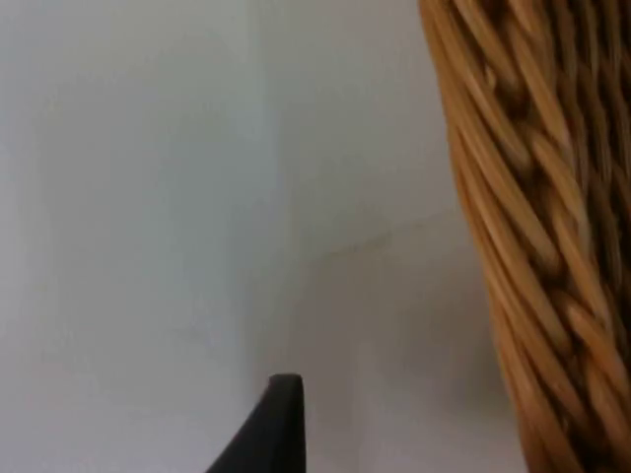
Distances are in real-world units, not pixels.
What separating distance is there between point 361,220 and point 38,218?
8.6 cm

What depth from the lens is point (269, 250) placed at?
0.529 feet

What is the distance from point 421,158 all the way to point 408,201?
0.50 inches

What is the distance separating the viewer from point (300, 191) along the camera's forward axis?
16.3 cm

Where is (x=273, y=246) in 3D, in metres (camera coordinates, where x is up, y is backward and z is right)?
(0.000, -0.161, -0.012)

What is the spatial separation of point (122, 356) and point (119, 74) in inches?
2.98

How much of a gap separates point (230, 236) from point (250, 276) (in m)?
0.012

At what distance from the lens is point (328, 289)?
0.160 m

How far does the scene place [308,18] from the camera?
170mm

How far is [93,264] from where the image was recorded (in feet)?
0.520

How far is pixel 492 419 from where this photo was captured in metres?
0.155

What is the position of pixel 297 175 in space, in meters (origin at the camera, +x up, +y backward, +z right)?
(0.019, -0.164, -0.006)

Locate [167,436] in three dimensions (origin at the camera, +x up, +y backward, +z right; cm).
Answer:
(-4.8, -15.4, -3.9)

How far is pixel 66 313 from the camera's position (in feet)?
0.515

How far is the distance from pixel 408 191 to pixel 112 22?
9.5 centimetres

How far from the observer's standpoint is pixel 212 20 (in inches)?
6.69

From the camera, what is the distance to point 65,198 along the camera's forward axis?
0.163 metres

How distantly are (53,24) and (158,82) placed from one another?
35 mm
